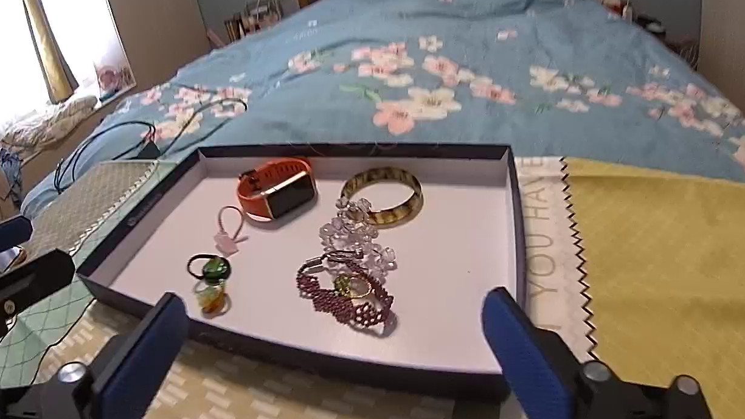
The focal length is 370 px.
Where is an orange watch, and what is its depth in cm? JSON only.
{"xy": [277, 187], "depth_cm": 28.5}
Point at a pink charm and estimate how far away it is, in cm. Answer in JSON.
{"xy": [227, 245], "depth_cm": 27.3}
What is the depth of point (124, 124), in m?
0.893
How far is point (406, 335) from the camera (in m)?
0.189
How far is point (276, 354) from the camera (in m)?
0.173
